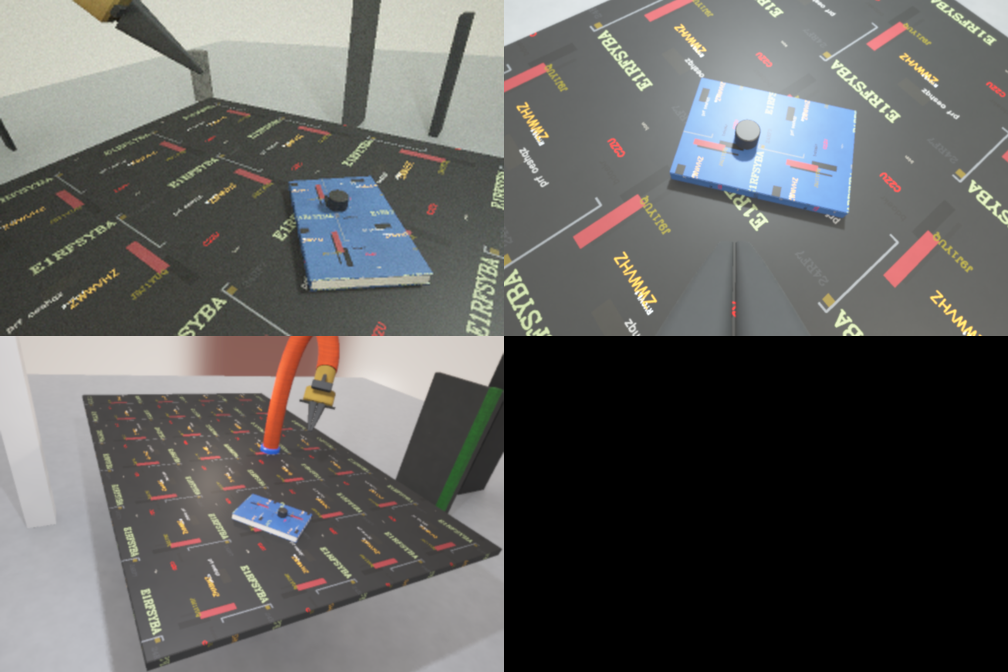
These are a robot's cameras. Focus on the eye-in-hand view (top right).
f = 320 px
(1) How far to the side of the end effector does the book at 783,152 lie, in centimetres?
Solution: 6.2 cm right
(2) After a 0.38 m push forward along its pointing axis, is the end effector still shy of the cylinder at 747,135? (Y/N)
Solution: N
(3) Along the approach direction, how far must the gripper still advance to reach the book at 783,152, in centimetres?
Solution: 28.7 cm
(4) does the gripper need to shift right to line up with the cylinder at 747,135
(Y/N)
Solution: Y
